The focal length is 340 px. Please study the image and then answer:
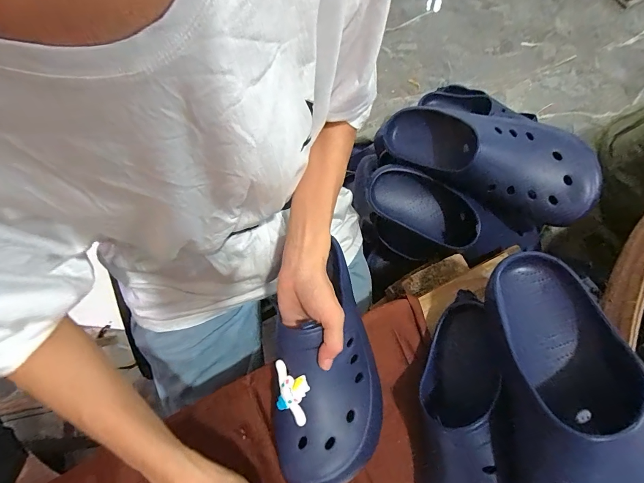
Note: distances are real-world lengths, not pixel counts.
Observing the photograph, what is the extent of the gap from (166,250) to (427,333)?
324 mm

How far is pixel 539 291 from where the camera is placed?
327 millimetres

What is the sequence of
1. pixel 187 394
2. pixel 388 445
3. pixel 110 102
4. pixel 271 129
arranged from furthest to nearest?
pixel 187 394 > pixel 388 445 > pixel 271 129 > pixel 110 102

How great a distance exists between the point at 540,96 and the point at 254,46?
5.670ft

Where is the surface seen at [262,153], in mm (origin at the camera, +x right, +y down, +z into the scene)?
(-48, -71, 280)

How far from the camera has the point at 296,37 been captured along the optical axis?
24.5 cm

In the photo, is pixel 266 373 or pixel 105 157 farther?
pixel 266 373

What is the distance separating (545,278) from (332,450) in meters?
0.27

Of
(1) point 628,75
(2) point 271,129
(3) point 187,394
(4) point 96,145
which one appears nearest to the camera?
(4) point 96,145

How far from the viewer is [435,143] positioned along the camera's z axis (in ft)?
1.80

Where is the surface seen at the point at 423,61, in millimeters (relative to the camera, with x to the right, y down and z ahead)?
(462, -810, 1526)

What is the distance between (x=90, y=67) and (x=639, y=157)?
1235 mm

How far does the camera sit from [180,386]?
1.746ft

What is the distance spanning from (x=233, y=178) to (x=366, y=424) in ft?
0.90

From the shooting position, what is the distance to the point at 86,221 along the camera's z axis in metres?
0.28

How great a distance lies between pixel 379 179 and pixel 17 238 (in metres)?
0.44

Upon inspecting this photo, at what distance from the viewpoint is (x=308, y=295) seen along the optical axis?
0.34m

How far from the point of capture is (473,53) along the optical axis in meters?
1.52

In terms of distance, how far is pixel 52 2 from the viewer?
0.509 ft

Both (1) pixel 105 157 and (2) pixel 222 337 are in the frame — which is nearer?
(1) pixel 105 157

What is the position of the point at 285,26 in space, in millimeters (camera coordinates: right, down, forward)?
(-24, -144, 233)

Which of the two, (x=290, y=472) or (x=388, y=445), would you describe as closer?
(x=290, y=472)

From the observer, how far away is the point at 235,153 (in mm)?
273
